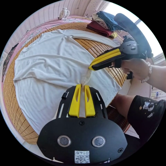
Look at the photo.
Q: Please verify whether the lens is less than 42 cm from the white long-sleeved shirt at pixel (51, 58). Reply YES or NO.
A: YES
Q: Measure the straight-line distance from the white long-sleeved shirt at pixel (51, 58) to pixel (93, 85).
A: 24.1 cm
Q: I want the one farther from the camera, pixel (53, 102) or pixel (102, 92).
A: pixel (102, 92)
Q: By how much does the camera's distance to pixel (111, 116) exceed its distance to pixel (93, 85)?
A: 17.7 cm
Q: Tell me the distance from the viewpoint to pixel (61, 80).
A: 18.1 cm
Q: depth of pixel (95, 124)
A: 4.3 cm
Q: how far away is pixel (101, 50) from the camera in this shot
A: 26.3 cm
